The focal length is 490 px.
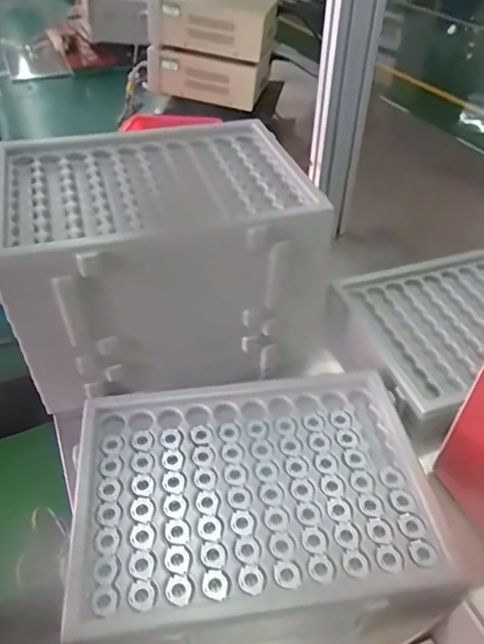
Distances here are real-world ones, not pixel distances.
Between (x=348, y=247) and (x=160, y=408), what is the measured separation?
0.628 m

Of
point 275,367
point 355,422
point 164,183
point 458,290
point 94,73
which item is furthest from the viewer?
point 94,73

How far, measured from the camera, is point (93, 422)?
2.027ft

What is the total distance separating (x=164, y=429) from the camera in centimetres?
61.1

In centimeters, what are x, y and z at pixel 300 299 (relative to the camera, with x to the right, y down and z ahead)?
(8.4, -3.2, 70.0)

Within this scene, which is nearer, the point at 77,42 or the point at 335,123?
the point at 335,123

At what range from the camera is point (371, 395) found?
64.6 centimetres

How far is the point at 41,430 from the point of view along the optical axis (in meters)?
0.993

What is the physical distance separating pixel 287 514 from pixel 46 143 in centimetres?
61.1

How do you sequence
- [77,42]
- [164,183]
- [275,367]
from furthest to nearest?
1. [77,42]
2. [275,367]
3. [164,183]

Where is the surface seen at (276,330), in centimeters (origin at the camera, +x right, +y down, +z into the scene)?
(5.1, 1.3, 71.8)

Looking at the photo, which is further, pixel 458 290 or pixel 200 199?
pixel 458 290

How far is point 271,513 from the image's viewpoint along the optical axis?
527mm

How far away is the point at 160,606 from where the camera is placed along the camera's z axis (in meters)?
0.452

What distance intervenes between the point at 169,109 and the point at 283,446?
4.118 feet

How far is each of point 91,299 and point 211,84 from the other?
41.16 inches

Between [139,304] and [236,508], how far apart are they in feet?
0.881

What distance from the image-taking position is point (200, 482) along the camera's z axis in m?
0.553

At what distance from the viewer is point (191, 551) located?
0.493 metres

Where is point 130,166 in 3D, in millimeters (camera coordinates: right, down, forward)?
(-160, -223, 717)

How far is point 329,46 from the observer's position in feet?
2.726

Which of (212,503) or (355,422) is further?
(355,422)

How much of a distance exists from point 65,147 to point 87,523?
52.5 centimetres
